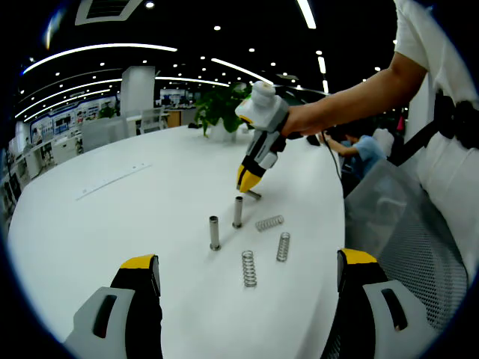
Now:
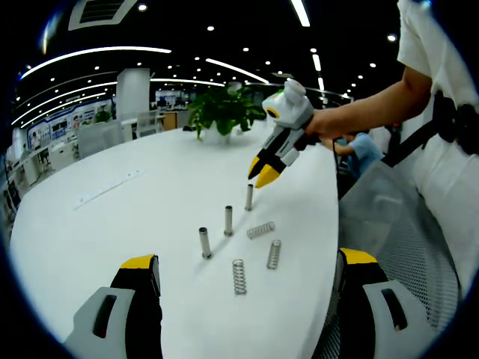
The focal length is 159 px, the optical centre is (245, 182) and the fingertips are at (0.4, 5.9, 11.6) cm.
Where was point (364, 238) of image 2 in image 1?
[367, 238]
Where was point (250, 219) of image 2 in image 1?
[259, 212]
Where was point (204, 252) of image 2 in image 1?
[212, 243]
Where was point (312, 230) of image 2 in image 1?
[319, 225]
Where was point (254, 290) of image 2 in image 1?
[263, 283]
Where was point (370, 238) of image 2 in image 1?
[373, 238]
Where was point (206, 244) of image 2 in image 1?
[215, 234]
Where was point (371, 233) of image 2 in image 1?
[373, 234]
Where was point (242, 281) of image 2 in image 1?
[252, 273]
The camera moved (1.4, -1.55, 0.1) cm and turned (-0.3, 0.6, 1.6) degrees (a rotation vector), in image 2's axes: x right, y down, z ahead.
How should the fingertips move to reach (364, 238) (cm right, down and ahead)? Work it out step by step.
Same point in image 1: (367, 238)
Lens distortion: too large to triangulate
Depth by eye ~ 23.5 cm
Right of the camera ~ 23.8 cm
Down from the camera ~ 11.0 cm
Offset = (right, down, depth) - fingertips = (23.8, 11.0, 23.5) - (0.4, 5.9, 11.6) = (23.4, 5.1, 11.9) cm
Between the fingers? no
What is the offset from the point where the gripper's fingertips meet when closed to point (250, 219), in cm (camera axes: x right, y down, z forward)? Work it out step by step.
Same point in image 1: (259, 212)
Lens distortion: small
Corrected for the turn = (259, 212) rotated by (0.3, -0.6, -1.6) degrees = (258, 211)
Shift in x = 258 - 250 = 8 px, too small to triangulate
Depth by eye ~ 30.9 cm
Right of the camera = (x - centre x) * depth / focal length = (250 - 245) * 30.9 / 159 = 1.0 cm
Down from the camera = (y - centre y) * depth / focal length = (219 - 182) * 30.9 / 159 = 7.2 cm
Offset = (right, down, depth) - fingertips = (1.0, 7.2, 30.9) - (0.4, 5.9, 11.6) = (0.6, 1.3, 19.3) cm
Between the fingers? no
